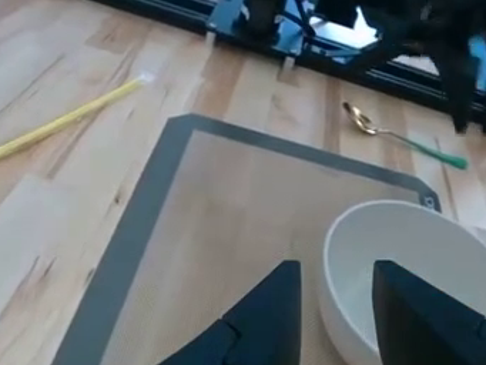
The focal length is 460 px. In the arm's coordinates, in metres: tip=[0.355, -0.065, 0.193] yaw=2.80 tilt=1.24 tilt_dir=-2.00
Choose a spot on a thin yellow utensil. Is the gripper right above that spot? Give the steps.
Thin yellow utensil: at (27, 140)
Spot straight below the gripper: below the picture
Gap right in the picture ≈ -0.205 m
Gap up in the picture ≈ 0.267 m
Picture right, in the arm's axes = (cos(yaw), sin(yaw)) = (cos(2.80), sin(2.80)) = (-0.942, 0.335)
Picture up, in the arm's axes = (-sin(yaw), cos(yaw)) = (-0.335, -0.942)
Move = gap right * picture right + gap up * picture up = -0.205 * (-0.942, 0.335) + 0.267 * (-0.335, -0.942) = (0.104, -0.320) m
Target = tip + move = (0.355, -0.065) + (0.104, -0.320) = (0.459, -0.385) m
Length of the move = sqrt(0.104^2 + (-0.320)^2) = 0.336 m
Lined up (within 0.02 m)? 0.336 >= 0.02, so no
